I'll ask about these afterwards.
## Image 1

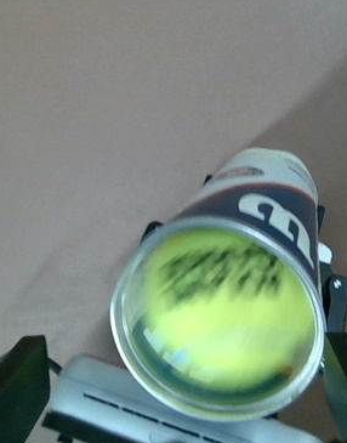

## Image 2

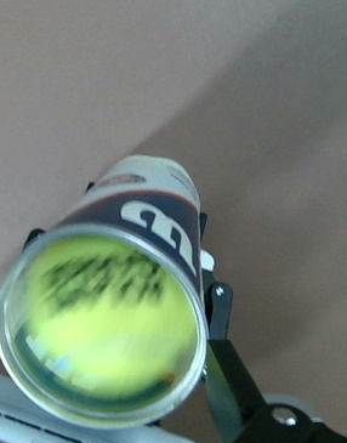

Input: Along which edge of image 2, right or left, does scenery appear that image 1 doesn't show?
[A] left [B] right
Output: [B] right
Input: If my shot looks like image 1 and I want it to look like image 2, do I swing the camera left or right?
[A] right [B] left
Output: [A] right
